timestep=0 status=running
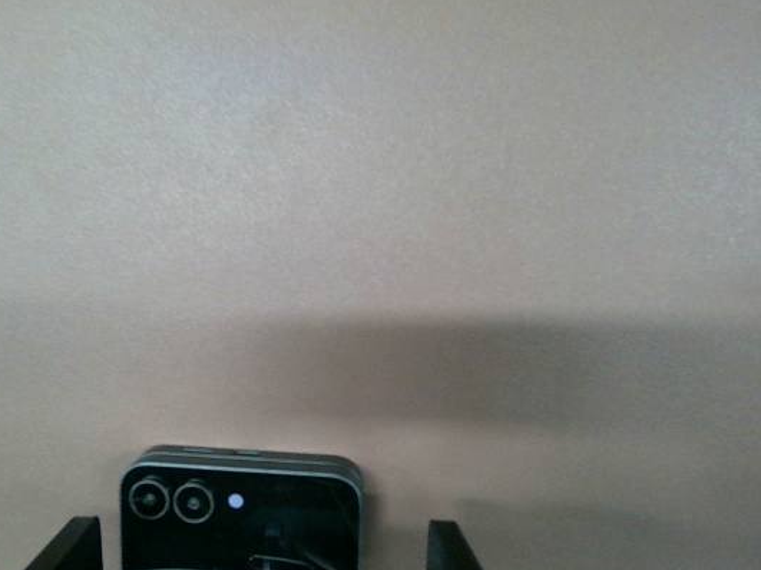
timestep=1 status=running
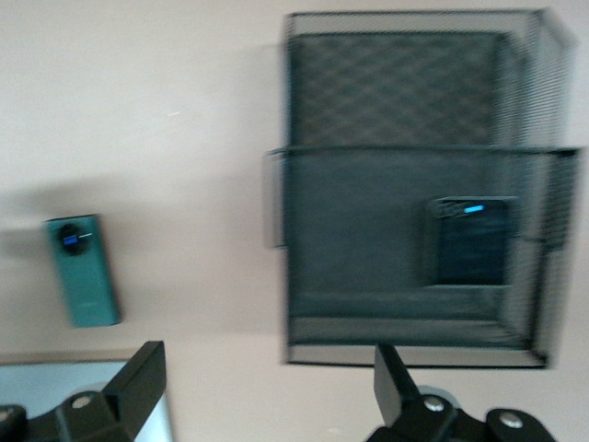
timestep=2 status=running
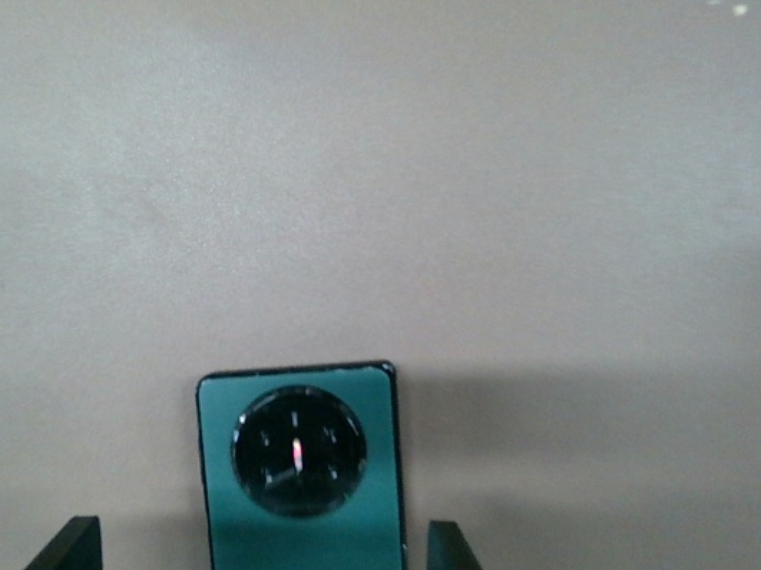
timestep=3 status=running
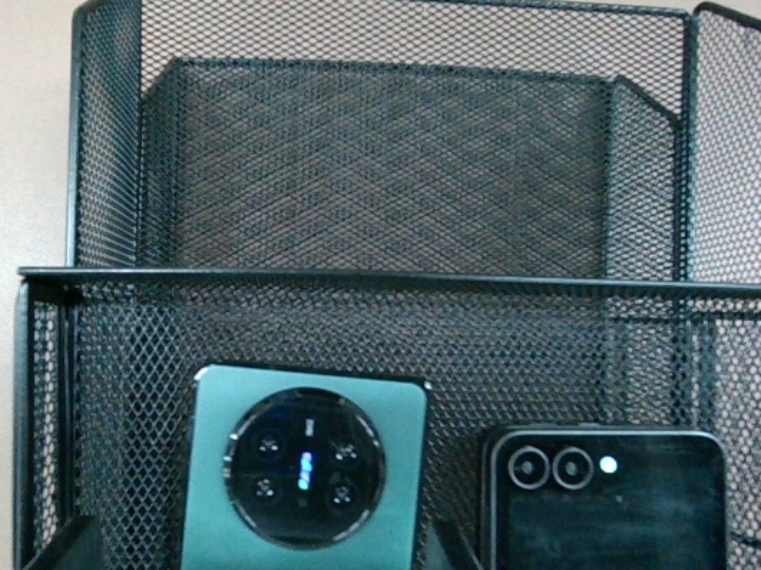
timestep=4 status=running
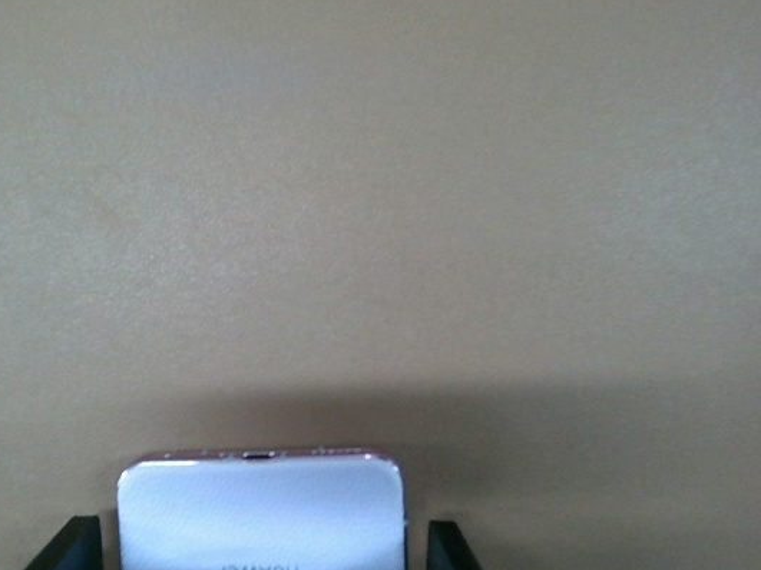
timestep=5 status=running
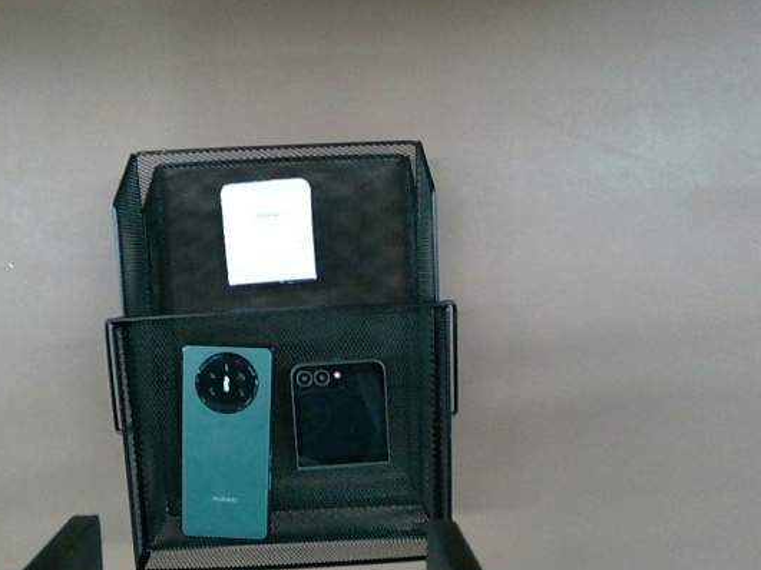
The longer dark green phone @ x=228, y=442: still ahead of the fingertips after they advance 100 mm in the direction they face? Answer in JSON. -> {"answer": true}
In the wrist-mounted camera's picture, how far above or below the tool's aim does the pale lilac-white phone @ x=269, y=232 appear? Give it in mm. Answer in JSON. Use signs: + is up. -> {"up_mm": 111}
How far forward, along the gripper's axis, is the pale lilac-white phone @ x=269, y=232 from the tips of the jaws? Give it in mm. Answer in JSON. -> {"answer_mm": 388}
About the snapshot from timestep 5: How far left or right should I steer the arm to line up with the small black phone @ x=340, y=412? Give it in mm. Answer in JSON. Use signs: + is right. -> {"right_mm": 40}
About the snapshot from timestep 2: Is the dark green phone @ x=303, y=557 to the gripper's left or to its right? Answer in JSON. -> {"answer": "right"}
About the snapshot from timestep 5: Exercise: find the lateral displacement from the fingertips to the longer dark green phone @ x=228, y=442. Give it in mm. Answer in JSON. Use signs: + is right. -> {"right_mm": -47}
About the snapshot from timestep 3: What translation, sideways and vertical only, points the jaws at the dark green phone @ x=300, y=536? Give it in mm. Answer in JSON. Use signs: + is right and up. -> {"right_mm": 9, "up_mm": -1}
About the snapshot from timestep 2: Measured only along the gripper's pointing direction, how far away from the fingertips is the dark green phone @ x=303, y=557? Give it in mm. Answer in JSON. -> {"answer_mm": 34}
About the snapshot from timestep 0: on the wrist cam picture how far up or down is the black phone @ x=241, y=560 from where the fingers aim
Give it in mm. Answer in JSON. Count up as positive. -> {"up_mm": -6}
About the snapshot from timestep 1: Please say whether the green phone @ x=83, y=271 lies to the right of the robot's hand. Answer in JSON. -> {"answer": false}
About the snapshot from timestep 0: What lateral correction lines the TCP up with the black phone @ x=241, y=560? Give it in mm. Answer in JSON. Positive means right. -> {"right_mm": -8}
